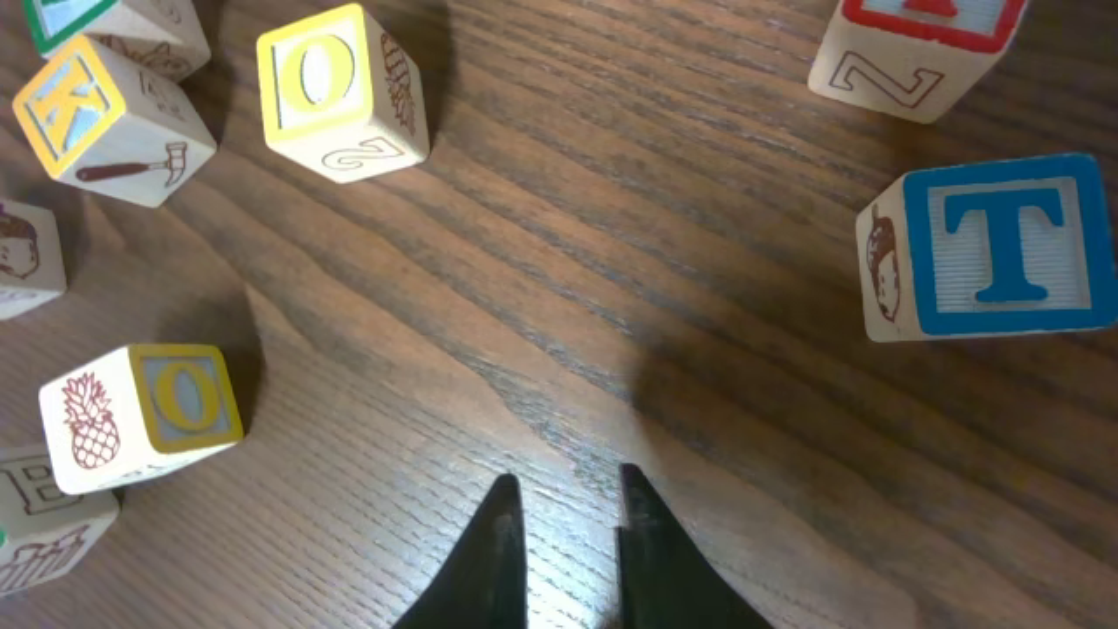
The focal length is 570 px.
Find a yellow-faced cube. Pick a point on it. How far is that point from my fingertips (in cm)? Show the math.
Where the fingertips would meet: pixel (552, 519), depth ~ 9.5 cm
Yellow-faced cube: pixel (123, 140), depth ~ 15.2 cm
Forward = object depth - fingertip depth = 15.2 - 9.5 = 5.7 cm
Right of the fingertips ~ -11.6 cm
Down from the fingertips ~ -8.1 cm
Total distance = sqrt(forward**2 + right**2 + down**2) = sqrt(5.7**2 + (-11.6)**2 + (-8.1)**2) = 15.3 cm
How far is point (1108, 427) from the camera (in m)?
0.12
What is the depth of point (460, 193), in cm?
15.4
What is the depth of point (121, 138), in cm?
15.1
